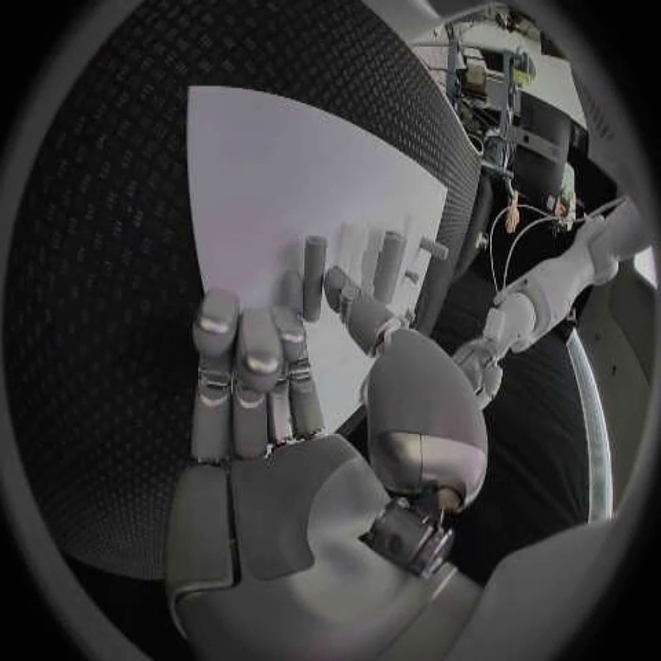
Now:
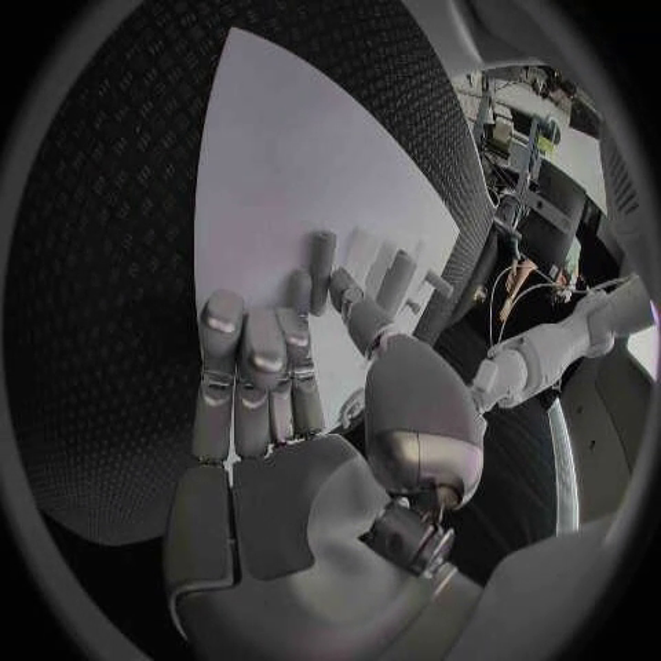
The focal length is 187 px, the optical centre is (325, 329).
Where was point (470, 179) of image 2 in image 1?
[449, 137]
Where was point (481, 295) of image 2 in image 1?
[482, 241]
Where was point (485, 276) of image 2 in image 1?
[483, 221]
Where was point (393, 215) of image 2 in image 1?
[376, 200]
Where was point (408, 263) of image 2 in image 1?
[397, 242]
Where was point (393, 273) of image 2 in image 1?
[384, 257]
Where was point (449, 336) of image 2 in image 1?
[457, 289]
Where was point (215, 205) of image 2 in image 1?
[212, 252]
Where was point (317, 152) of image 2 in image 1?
[293, 171]
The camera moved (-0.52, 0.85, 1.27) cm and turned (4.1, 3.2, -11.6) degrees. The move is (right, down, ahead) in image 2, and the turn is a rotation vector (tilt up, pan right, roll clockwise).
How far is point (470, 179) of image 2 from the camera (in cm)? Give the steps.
Match in image 1: (449, 137)
Lens distortion: too large to triangulate
Estimated depth ≈ 21.7 cm
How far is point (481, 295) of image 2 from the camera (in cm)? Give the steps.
Match in image 1: (482, 241)
Lens distortion: too large to triangulate
Estimated depth ≈ 131.1 cm
